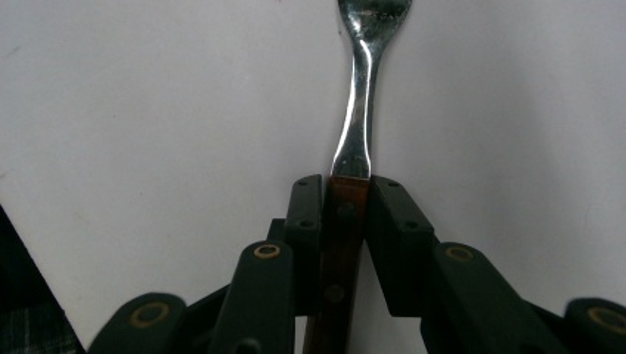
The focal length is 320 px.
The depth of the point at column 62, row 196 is 10.7 cm.
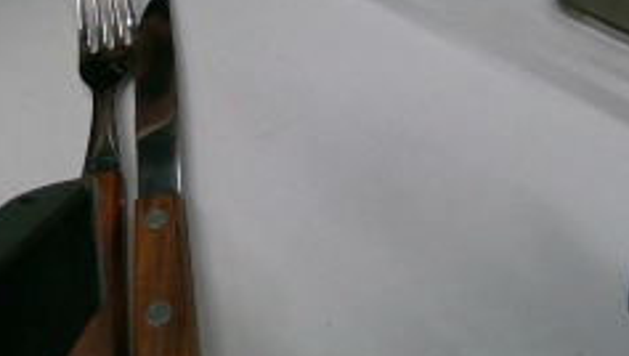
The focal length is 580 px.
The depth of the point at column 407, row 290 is 14.3 cm.
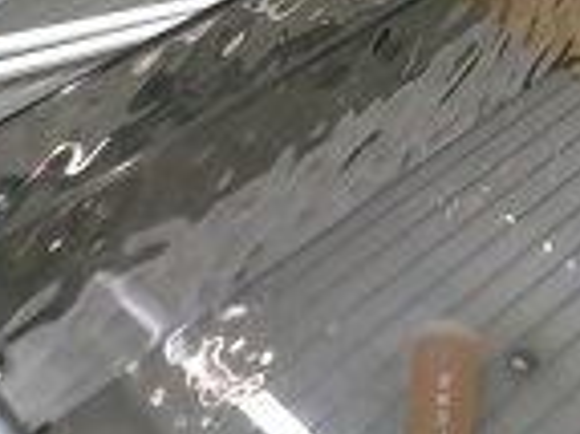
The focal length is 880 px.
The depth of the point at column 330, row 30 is 28.7 cm.
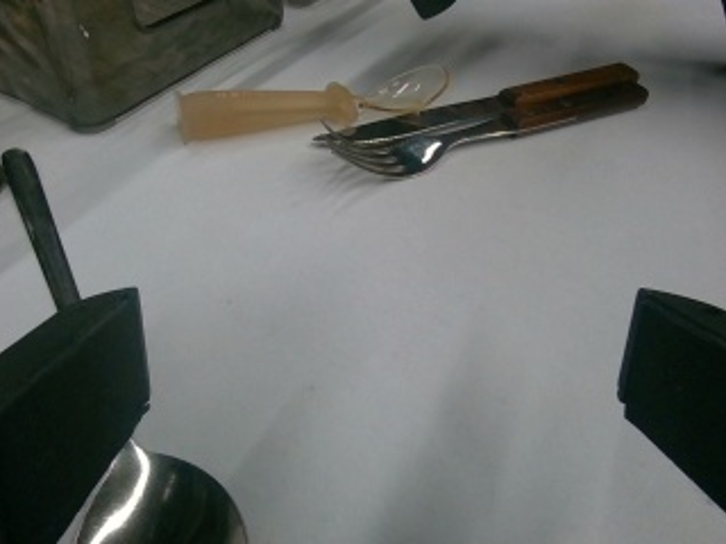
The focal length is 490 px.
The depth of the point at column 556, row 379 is 15.5 cm.
